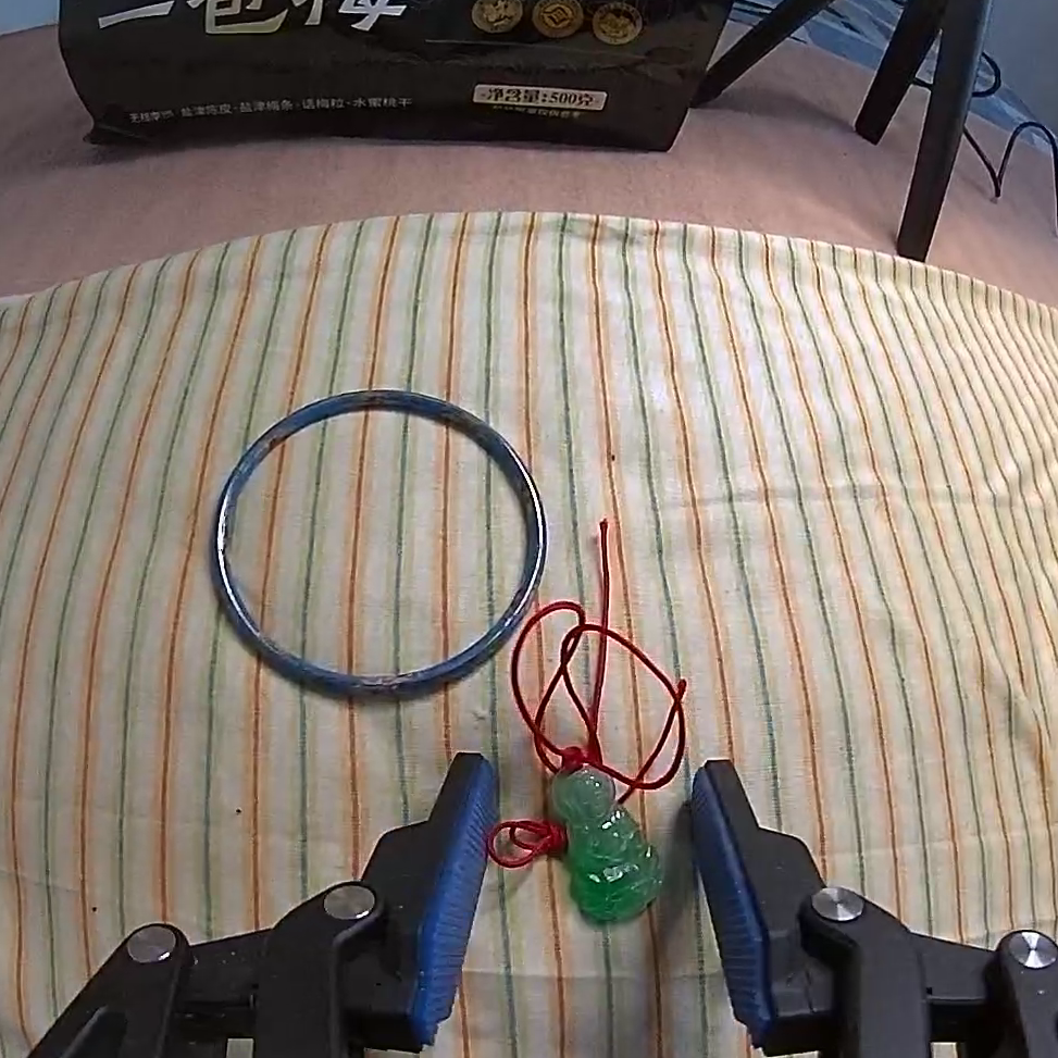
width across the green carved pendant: 1.5 cm
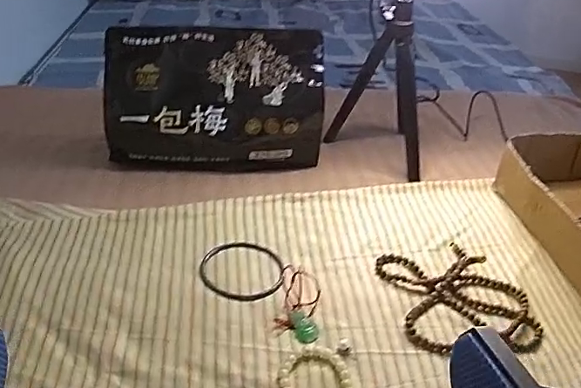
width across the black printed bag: 14.8 cm
